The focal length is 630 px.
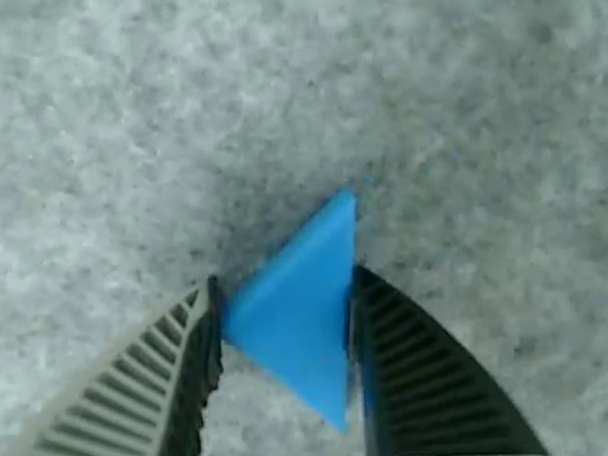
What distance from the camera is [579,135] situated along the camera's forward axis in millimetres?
107

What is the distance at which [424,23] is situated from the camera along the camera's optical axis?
0.328 feet

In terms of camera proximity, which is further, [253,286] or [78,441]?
[253,286]

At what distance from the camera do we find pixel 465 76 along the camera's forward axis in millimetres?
103

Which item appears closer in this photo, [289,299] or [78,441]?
[78,441]

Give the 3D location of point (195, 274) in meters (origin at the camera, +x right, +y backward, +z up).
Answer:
(-0.020, -0.115, -0.008)

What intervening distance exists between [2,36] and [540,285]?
0.102 meters

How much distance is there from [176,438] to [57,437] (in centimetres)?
1.6

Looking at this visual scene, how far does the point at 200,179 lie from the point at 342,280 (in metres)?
0.031

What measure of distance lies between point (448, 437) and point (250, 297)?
0.043m

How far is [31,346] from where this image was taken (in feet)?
0.388

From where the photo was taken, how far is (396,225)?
11.3cm

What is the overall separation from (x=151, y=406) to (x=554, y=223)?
0.245 feet

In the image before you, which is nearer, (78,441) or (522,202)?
(78,441)

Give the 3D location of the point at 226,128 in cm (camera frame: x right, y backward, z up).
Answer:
(-1.3, -10.5, 1.7)

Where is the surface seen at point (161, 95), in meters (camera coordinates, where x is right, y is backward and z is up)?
(-0.024, -0.103, 0.022)

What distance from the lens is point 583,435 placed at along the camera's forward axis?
129 mm

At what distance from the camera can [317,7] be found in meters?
0.099

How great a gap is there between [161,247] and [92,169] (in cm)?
1.8

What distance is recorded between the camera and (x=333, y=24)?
100mm

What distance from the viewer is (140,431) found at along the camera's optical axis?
87 millimetres
